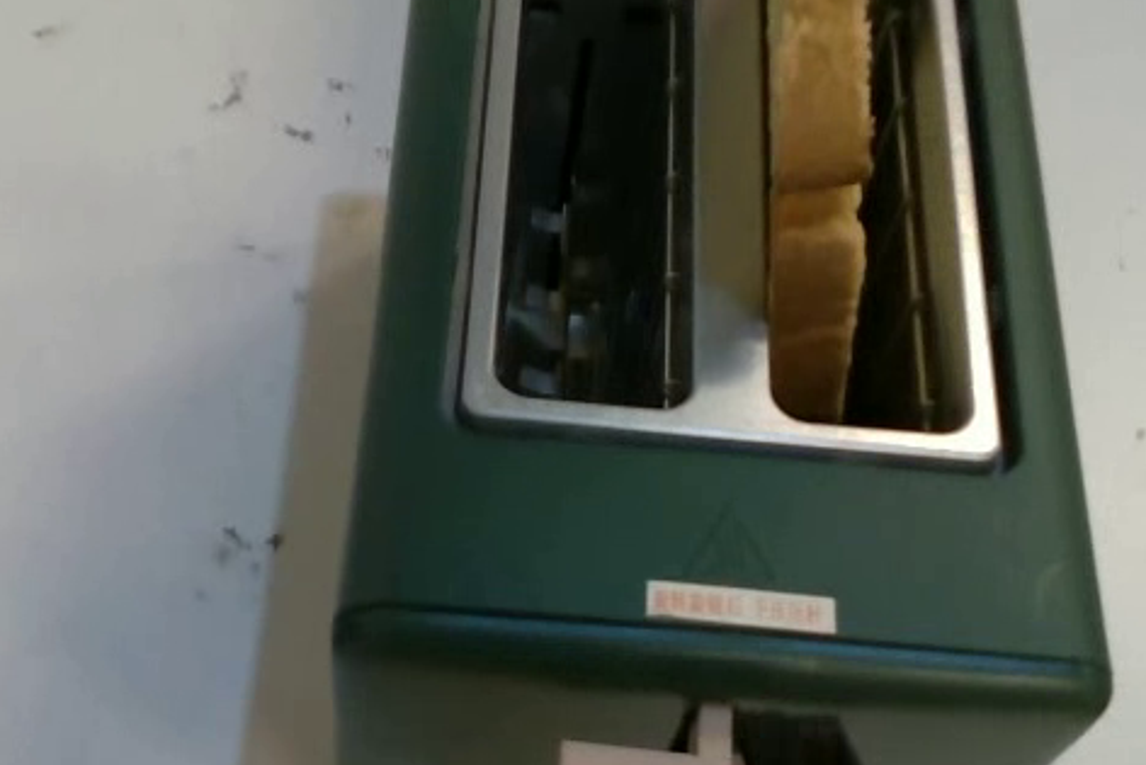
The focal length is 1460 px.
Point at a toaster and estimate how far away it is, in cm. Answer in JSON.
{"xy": [605, 542], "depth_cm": 23.8}
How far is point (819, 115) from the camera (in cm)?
22.9
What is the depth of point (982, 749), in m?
0.252
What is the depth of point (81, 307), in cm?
44.3
